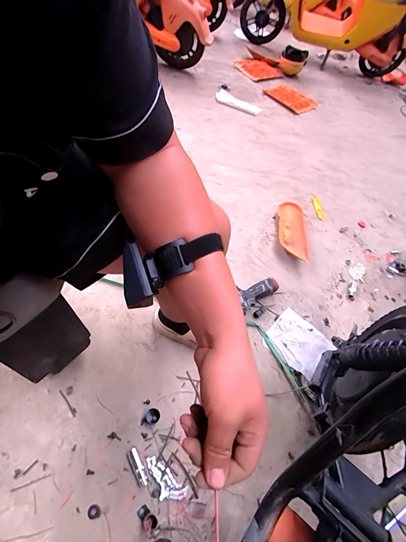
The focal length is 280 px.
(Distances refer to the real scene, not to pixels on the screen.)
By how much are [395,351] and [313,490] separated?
247 millimetres

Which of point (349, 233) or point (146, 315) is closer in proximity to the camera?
point (146, 315)

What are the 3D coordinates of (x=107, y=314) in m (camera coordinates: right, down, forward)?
(-0.294, 0.133, 0.858)

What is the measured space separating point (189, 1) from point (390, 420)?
7.163ft

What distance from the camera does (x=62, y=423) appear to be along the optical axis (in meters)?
0.689

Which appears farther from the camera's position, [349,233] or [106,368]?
[349,233]

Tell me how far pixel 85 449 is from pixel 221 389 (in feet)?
2.008

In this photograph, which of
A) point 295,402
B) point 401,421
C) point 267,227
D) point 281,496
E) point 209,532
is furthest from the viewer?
point 267,227

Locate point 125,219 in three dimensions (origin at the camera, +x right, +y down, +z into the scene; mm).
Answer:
(-91, -61, 328)

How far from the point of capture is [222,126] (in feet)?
5.773

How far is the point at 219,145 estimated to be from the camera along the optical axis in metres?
1.653

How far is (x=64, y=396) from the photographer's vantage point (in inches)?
28.53

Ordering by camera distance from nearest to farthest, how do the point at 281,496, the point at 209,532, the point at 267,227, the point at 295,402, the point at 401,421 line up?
the point at 281,496
the point at 401,421
the point at 209,532
the point at 295,402
the point at 267,227

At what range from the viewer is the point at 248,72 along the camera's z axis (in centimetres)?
200.9

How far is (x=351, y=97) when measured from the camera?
2062 mm

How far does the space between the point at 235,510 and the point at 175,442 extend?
0.201m

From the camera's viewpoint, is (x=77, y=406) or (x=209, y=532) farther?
(x=77, y=406)

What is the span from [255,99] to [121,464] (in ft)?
7.045

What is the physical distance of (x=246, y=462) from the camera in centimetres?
25.2

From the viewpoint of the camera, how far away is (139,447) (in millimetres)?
690

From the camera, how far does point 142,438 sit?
27.66 inches

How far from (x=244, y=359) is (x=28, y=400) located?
71.1cm

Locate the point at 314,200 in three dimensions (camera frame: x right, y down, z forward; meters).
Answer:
(0.570, -0.360, 1.420)
